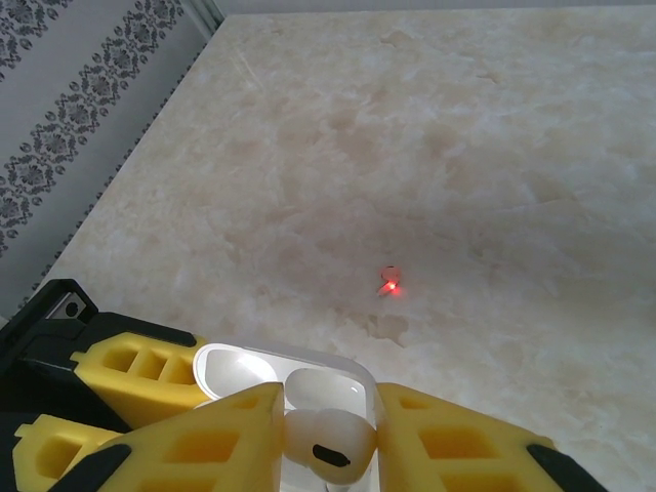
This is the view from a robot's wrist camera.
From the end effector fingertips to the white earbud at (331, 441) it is 8 mm.
